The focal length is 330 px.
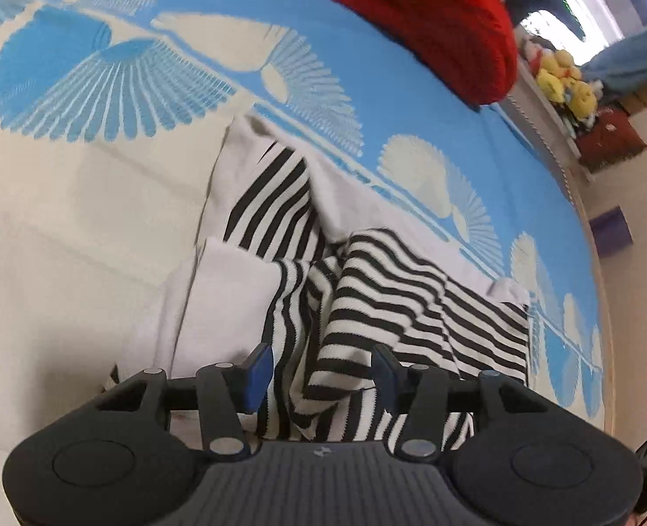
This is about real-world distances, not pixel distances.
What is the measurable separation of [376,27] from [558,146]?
3.732ft

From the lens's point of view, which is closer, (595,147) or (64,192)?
(64,192)

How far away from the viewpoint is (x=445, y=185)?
431 mm

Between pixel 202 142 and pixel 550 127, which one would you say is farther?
pixel 550 127

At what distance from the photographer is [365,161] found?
0.343 m

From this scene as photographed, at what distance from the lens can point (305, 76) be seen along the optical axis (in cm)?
33.7

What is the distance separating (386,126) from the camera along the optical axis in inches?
15.59

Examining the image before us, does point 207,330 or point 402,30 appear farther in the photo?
point 402,30

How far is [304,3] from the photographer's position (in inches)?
16.39

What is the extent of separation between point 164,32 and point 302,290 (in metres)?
0.294

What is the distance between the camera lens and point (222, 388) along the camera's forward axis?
0.276 ft

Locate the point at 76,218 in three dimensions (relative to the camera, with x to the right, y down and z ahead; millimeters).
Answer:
(-157, -30, 163)

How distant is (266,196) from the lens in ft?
0.747

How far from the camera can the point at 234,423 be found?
0.068 m

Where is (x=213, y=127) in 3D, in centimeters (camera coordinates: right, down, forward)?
(-9.0, -11.2, 24.4)

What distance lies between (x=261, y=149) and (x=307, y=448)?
0.215 m

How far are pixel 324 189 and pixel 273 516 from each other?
224mm

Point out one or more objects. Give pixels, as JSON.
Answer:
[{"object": "black-and-white striped garment", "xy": [377, 295]}]
